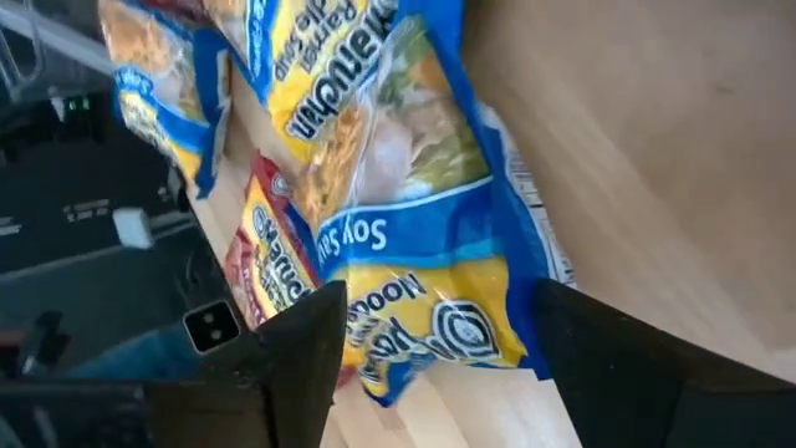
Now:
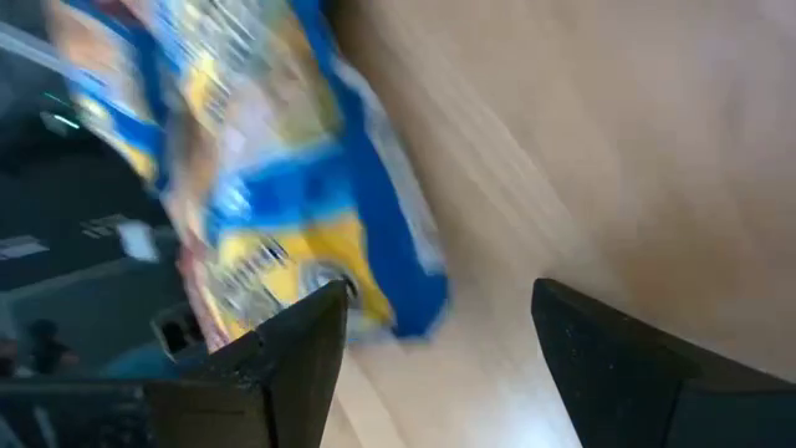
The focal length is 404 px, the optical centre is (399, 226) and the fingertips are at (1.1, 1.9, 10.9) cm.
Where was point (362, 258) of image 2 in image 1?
[502, 301]
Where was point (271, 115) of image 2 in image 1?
[405, 145]
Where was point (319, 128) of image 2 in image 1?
[460, 167]
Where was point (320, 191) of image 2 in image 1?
[466, 227]
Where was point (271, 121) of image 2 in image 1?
[405, 152]
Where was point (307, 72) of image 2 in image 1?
[451, 113]
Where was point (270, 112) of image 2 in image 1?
[404, 143]
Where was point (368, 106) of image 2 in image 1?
[506, 146]
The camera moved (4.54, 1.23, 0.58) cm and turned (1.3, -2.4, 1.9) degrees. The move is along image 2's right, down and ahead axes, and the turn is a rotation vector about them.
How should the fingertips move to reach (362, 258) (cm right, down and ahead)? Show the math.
Same point in image 1: (502, 301)
Lens distortion: small
Corrected for the turn = (502, 301) rotated by (-1.3, 2.4, -1.9) degrees = (523, 308)
Shift in x = 523 - 362 = 161 px
Pixels from centre = 523 - 399 = 124 px
Depth = (focal length * move right - pixels from centre * move ahead) / shift = (404 * 4.54 - 124 * 0.58) / 161 = (1834.16 - 71.92) / 161 = 1762.24 / 161 = 10.9 cm
Right of the camera = (x - centre x) * depth / focal length = (362 - 399) * 10.9 / 404 = -1.0 cm
Down from the camera = (y - centre y) * depth / focal length = (258 - 226) * 10.9 / 404 = 0.9 cm
Offset = (right, down, depth) - fingertips = (-1.0, 0.9, 10.9) - (1.1, 1.9, 10.9) = (-2.1, -1.0, 0.0) cm
Between the fingers? maybe
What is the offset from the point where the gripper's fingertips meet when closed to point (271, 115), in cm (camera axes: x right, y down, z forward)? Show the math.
Same point in image 1: (405, 145)
Lens distortion: small
Corrected for the turn = (405, 145) rotated by (-1.3, 2.4, -1.9) degrees = (419, 154)
Shift in x = 419 - 271 = 148 px
Pixels from centre = 419 - 399 = 20 px
Depth = (focal length * move right - pixels from centre * move ahead) / shift = (404 * 4.54 - 20 * 0.58) / 148 = (1834.16 - 11.6) / 148 = 1822.56 / 148 = 12.3 cm
Right of the camera = (x - centre x) * depth / focal length = (271 - 399) * 12.3 / 404 = -3.9 cm
Down from the camera = (y - centre y) * depth / focal length = (115 - 226) * 12.3 / 404 = -3.4 cm
Offset = (right, down, depth) - fingertips = (-3.9, -3.4, 12.3) - (1.1, 1.9, 10.9) = (-5.0, -5.3, 1.4) cm
Between the fingers? no
